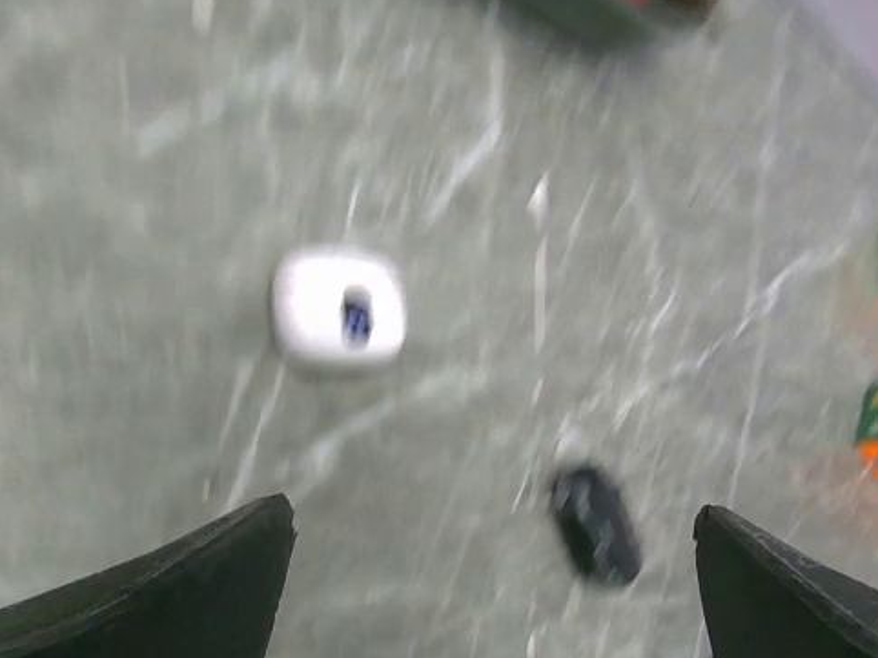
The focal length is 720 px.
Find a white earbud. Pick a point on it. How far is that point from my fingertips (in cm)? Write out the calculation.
Where the fingertips would meet: pixel (492, 516), depth ≈ 14.9 cm
White earbud: pixel (337, 299), depth ≈ 27.3 cm
Forward = object depth - fingertip depth = 27.3 - 14.9 = 12.4 cm
Right of the fingertips ≈ -6.4 cm
Down from the fingertips ≈ -6.8 cm
Distance = √(forward² + right² + down²) = √(12.4² + (-6.4)² + (-6.8)²) = 15.5 cm
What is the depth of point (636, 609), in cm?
39.0
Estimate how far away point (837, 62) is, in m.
0.67
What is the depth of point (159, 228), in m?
0.26
